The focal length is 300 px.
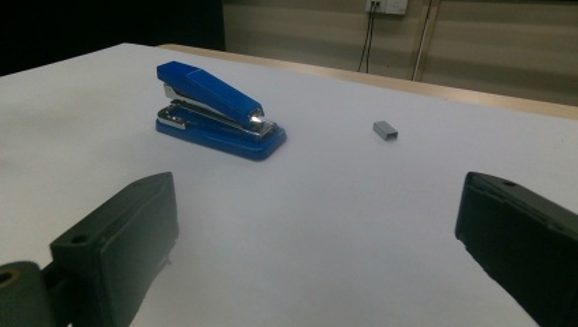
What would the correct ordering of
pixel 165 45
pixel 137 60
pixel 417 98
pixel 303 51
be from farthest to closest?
pixel 303 51
pixel 165 45
pixel 137 60
pixel 417 98

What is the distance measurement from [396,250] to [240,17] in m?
1.65

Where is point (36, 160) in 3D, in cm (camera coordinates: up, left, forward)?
(0.3, 22.7, 26.4)

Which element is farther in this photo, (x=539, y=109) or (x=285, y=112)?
(x=539, y=109)

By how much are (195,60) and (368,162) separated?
14.48 inches

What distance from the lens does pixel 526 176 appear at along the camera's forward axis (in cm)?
23.2

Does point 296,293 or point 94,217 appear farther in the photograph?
point 296,293

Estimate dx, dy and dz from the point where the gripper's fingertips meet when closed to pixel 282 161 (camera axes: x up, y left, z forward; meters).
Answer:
(0.008, 0.014, 0.143)

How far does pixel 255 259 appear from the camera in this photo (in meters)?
0.18

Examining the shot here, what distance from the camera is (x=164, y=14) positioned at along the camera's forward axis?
104.3 cm

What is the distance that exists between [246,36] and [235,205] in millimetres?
1587

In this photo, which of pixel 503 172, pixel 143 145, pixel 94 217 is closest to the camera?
pixel 94 217

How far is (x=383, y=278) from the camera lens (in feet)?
0.54

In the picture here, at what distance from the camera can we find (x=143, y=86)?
402 mm

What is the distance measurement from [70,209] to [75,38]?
86.5 cm

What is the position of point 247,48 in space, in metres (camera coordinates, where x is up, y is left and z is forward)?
(0.639, 0.229, 1.648)

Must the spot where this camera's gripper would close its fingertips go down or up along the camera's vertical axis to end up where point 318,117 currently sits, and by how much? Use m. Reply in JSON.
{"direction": "up", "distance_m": 0.055}

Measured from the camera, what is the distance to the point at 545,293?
63 millimetres

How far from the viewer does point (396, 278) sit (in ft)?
0.54

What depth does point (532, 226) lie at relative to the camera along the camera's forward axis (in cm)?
6.6

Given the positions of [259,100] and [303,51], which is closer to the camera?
[259,100]

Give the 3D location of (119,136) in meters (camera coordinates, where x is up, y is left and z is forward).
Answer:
(0.026, 0.169, 0.294)

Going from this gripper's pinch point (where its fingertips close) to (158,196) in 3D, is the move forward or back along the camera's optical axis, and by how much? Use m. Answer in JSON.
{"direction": "back", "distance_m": 0.032}

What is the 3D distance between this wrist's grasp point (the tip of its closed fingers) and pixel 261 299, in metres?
0.08

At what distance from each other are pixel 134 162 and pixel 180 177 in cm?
5.2

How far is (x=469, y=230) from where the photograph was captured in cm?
8.2
